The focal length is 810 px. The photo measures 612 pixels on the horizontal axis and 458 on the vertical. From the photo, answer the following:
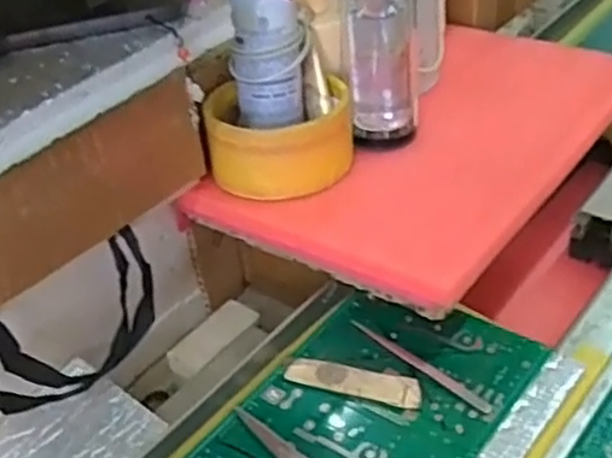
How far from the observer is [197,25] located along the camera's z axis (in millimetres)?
544

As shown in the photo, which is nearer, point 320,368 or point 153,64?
point 153,64

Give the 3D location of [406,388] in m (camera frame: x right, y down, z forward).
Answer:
(0.068, 0.108, 0.549)

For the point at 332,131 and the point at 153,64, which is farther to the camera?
the point at 332,131

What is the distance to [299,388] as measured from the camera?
22.67 inches

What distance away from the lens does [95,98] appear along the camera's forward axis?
494 millimetres

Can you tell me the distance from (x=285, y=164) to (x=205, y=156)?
0.081 meters

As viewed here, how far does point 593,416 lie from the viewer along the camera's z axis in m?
0.548

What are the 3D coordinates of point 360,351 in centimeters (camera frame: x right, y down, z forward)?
(4.0, 9.0, 59.6)

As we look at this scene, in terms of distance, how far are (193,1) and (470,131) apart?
279 millimetres

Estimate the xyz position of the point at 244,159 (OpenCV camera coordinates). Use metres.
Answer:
(-0.048, -0.054, 0.632)

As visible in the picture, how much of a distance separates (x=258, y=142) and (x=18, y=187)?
18.1cm

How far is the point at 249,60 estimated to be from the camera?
646 millimetres

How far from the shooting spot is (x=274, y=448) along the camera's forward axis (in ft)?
1.757

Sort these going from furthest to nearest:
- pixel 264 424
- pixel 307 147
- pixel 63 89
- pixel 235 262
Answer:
pixel 235 262 > pixel 307 147 > pixel 264 424 > pixel 63 89

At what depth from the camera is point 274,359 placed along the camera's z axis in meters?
0.594

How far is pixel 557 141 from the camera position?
0.680 metres

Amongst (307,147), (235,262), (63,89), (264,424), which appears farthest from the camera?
(235,262)

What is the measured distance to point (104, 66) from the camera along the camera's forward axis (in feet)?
1.629

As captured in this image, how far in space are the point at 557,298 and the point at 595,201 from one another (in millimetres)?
96

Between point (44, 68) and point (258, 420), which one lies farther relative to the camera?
point (258, 420)

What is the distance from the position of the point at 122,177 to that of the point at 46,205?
63 millimetres

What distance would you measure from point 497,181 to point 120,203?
297 millimetres
